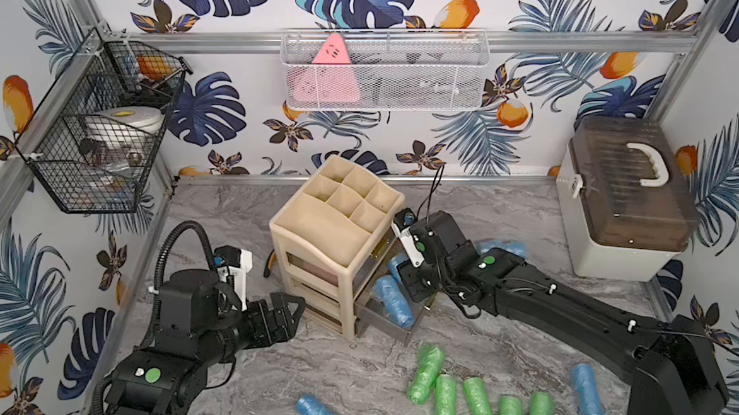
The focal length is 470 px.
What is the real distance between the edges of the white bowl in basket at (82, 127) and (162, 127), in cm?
13.0
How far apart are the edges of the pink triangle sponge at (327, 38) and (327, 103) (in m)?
0.12
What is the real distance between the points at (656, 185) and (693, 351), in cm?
59.1
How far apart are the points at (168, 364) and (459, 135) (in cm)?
90.2
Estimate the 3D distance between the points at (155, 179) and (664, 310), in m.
1.27
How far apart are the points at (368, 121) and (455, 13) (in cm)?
32.4
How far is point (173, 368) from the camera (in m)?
0.50
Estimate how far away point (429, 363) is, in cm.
89.6
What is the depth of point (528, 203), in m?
1.20
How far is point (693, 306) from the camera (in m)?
0.98
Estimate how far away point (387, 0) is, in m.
0.91
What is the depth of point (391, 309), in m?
0.87
